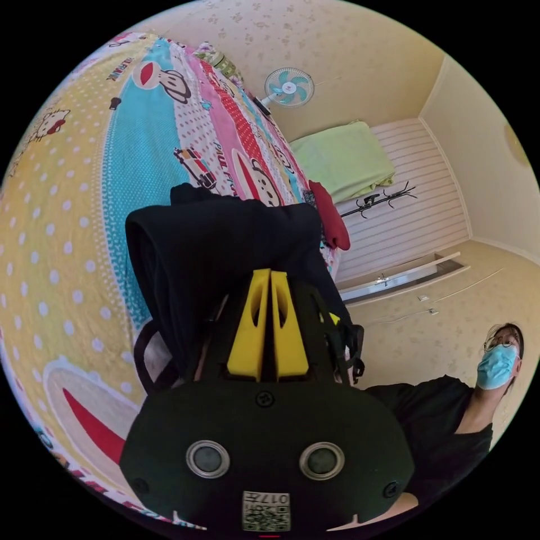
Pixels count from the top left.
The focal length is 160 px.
**Depth of the coat rack near (382, 199) from the viewer? A rough figure will do. Don't use digits.**
One hundred sixty-one centimetres

**Tell me how far into the scene the green cloth near (343, 160) sits, measured from the camera. A rough figure will do. Don't use digits.**
One hundred forty-nine centimetres

**For this photo, is the red garment near (332, 219) or the point at (386, 179) closer to the camera?**
The red garment near (332, 219)

**Out of the point at (365, 229) and the point at (142, 300), which one is the farther away?**
The point at (365, 229)

**which is deeper the point at (209, 185) or the point at (248, 152)**
The point at (248, 152)

